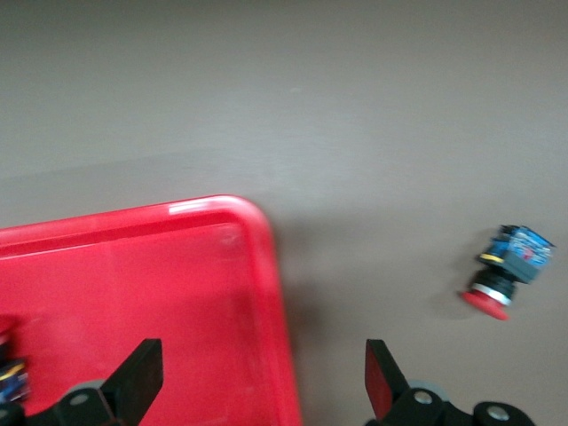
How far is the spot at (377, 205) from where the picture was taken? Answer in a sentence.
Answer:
The depth at the spot at (377, 205) is 30.2 centimeters.
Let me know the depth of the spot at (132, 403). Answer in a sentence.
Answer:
The spot at (132, 403) lies at roughly 12.2 centimeters from the camera.
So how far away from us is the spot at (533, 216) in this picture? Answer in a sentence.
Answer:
The image puts the spot at (533, 216) at a depth of 30.9 centimeters.
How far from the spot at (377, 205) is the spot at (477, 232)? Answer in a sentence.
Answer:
Between the spot at (477, 232) and the spot at (377, 205), the distance is 9.5 centimeters.
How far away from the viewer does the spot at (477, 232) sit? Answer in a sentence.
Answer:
The spot at (477, 232) lies at roughly 30.7 centimeters from the camera.
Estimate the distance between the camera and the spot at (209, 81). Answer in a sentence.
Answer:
The camera is separated from the spot at (209, 81) by 28.9 centimeters.
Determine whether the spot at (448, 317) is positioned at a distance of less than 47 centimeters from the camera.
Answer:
yes
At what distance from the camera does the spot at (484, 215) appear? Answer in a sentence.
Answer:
The depth at the spot at (484, 215) is 30.7 centimeters.
